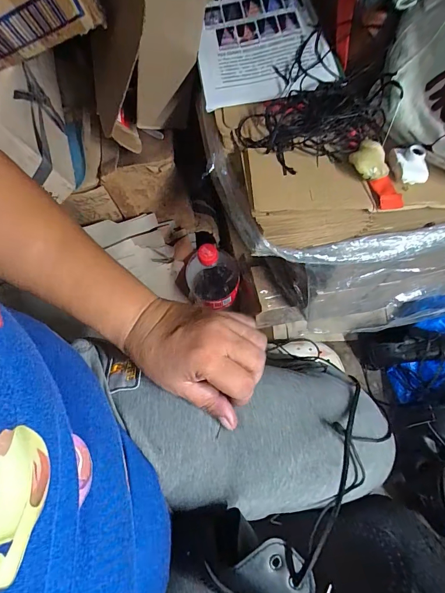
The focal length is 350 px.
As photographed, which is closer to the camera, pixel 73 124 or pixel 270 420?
pixel 270 420

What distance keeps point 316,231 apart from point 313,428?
7.97 inches

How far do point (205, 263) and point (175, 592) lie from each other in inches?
14.97

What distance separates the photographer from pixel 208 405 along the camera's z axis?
28.4 cm

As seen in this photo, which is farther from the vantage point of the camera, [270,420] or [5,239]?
[270,420]

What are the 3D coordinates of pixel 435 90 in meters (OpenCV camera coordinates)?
(0.207, -0.200, 0.339)

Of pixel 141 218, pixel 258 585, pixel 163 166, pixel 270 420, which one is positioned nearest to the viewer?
pixel 258 585

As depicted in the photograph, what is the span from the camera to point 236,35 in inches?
16.87

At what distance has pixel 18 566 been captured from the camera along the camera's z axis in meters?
0.122

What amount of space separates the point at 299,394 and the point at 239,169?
253mm

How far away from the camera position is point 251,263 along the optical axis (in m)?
0.627

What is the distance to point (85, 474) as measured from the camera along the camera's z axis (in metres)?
0.184

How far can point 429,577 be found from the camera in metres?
0.262

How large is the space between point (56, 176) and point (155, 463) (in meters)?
0.381

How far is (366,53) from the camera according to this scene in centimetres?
38.5

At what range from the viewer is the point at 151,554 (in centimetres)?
24.3

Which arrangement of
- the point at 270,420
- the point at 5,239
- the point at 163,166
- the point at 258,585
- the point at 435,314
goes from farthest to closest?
the point at 435,314 > the point at 163,166 > the point at 270,420 > the point at 5,239 > the point at 258,585

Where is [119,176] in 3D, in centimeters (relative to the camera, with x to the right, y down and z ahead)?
(-14.5, -17.0, 49.2)

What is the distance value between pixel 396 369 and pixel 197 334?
0.605m

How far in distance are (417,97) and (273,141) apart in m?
0.147

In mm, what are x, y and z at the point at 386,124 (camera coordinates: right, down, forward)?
(175, -183, 371)

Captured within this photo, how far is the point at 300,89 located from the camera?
0.390 metres

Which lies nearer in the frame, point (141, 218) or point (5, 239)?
point (5, 239)
